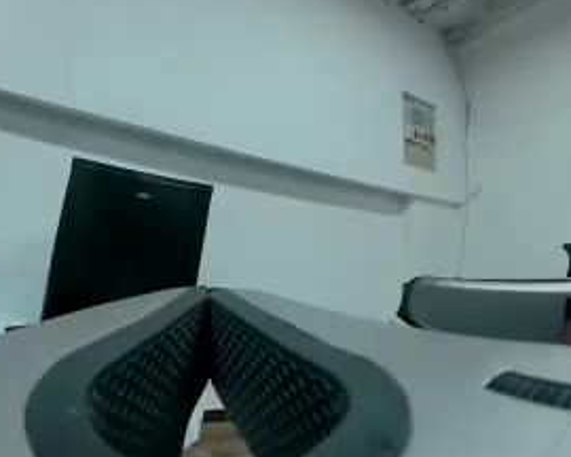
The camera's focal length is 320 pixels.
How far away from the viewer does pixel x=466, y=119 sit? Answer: about 2.68m
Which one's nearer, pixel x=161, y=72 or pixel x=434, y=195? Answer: pixel x=161, y=72
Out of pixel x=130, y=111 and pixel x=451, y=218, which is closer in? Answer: pixel x=130, y=111
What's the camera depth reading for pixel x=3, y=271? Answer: about 1.06m
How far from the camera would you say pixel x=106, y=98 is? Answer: about 1.10m
